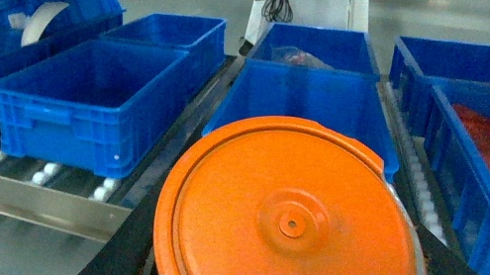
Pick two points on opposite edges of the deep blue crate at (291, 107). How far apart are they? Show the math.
Physical size ≈ 33.7 cm
Edge pixels: (229, 91), (388, 132)
Apparent size = √((388 − 229)² + (132 − 91)²) = 164 px
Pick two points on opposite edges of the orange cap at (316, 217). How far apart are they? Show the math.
Physical size ≈ 4.1 cm
Edge pixels: (155, 217), (404, 217)
Apparent size = 404 − 155 = 249 px
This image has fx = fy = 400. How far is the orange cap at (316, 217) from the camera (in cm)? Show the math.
Depth = focal length × physical size / apparent size = 400 × 4.1 / 249 = 6.6 cm
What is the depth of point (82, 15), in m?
1.427
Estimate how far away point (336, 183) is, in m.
0.071
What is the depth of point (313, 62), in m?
1.312
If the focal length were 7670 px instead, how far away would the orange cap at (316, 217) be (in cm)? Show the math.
Depth = focal length × physical size / apparent size = 7670 × 4.1 / 249 = 126.3 cm
